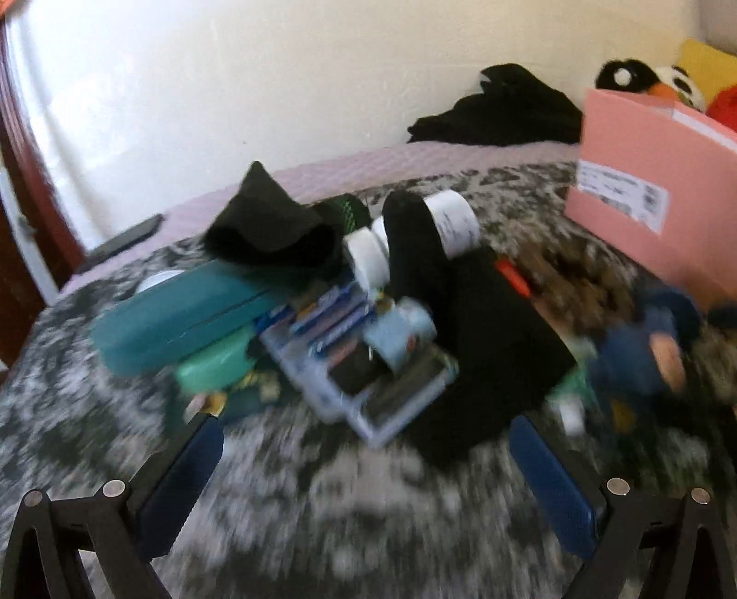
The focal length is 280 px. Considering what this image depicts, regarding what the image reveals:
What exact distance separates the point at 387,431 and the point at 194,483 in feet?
0.33

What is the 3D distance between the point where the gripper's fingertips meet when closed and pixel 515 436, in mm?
72

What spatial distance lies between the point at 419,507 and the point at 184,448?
11.0cm

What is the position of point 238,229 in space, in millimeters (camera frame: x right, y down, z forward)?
(-91, -60, 190)

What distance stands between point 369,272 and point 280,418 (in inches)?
4.30

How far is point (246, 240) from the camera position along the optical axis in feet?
0.63

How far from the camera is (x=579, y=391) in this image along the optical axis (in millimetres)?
126

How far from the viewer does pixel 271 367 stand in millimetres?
189

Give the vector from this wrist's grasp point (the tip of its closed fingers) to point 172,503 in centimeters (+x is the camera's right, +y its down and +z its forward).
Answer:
(-5.4, 2.0, -7.7)

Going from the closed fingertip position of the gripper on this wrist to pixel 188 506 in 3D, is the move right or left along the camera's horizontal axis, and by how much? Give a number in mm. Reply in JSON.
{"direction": "left", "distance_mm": 52}

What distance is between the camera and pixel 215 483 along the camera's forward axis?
132 millimetres

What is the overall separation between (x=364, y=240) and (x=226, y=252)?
99 millimetres

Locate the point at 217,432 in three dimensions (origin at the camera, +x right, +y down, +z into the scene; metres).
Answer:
(-0.053, 0.044, 0.088)

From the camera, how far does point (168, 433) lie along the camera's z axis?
15.6cm

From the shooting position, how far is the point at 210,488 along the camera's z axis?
5.06 inches

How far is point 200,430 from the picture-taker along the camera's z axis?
79 millimetres

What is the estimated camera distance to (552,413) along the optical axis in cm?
12.6

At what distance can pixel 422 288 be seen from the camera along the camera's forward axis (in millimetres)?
172

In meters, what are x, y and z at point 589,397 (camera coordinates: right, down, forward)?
(0.136, 0.052, 0.125)

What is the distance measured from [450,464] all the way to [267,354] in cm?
14.1

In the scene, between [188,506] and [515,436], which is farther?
[515,436]

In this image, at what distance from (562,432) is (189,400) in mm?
246

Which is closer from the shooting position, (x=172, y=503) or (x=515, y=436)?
(x=172, y=503)
